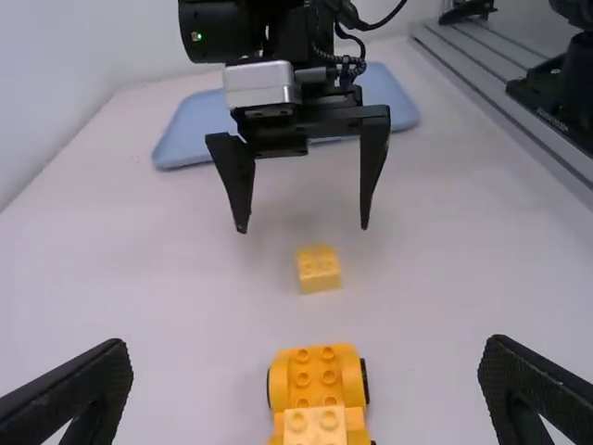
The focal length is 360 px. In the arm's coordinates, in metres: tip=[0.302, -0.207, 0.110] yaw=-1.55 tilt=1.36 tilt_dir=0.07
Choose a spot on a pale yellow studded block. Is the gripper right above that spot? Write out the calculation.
Pale yellow studded block: pixel (318, 264)
Going straight down, the gripper lands: below the picture
Gap right in the picture ~ -0.016 m
Gap up in the picture ~ 0.161 m
Picture right, in the arm's axes = (cos(yaw), sin(yaw)) = (cos(-1.55), sin(-1.55)) = (0.021, -1.000)
Picture up, in the arm's axes = (-sin(yaw), cos(yaw)) = (1.000, 0.021)
Move = gap right * picture right + gap up * picture up = -0.016 * (0.021, -1.000) + 0.161 * (1.000, 0.021) = (0.161, 0.019) m
Target = tip + move = (0.302, -0.207) + (0.161, 0.019) = (0.463, -0.188) m
Length of the move = sqrt(0.161**2 + 0.019**2) = 0.162 m
Lined up (within 0.02 m)? 0.162 >= 0.02, so no
